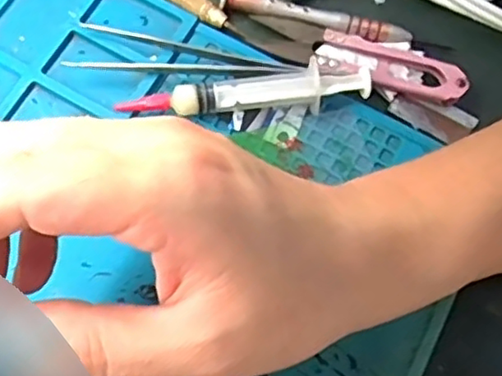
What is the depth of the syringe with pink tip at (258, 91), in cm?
29.2
